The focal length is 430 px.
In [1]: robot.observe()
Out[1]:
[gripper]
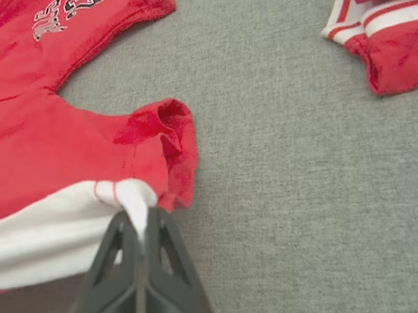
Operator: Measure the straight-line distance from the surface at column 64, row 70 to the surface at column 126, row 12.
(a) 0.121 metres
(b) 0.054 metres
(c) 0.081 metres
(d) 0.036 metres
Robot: (b) 0.054 metres
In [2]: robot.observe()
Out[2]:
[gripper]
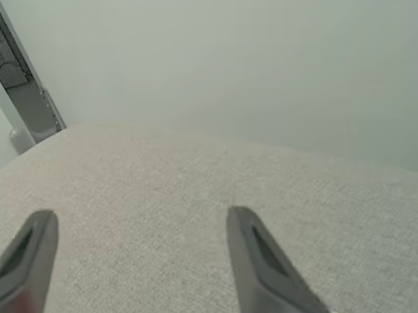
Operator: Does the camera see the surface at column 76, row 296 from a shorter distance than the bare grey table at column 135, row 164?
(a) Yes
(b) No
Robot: (a) Yes
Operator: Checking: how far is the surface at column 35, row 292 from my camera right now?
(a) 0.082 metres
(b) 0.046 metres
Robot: (a) 0.082 metres
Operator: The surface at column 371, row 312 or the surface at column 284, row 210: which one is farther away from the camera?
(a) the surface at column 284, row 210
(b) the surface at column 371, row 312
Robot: (a) the surface at column 284, row 210
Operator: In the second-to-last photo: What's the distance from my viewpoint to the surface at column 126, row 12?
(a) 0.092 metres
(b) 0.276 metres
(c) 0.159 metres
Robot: (b) 0.276 metres
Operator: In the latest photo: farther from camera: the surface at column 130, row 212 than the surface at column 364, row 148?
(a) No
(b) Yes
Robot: (a) No
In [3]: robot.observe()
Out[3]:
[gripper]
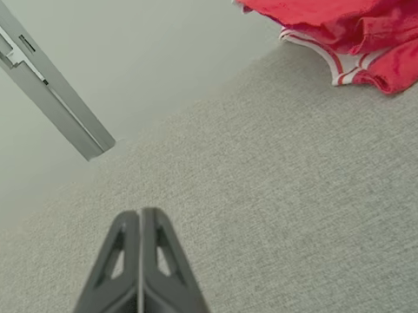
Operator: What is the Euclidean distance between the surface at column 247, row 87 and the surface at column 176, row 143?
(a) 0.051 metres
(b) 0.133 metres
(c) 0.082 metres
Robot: (c) 0.082 metres
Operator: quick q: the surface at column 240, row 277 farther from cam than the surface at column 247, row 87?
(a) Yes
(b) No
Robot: (b) No
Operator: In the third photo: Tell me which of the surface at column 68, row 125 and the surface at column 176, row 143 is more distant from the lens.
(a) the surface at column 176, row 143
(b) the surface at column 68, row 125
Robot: (b) the surface at column 68, row 125
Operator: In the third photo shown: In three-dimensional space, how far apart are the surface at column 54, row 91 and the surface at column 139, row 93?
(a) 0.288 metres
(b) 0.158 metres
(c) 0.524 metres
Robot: (b) 0.158 metres
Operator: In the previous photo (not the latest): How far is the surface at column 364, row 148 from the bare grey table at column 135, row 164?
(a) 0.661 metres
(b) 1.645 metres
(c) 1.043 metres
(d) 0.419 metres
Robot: (d) 0.419 metres
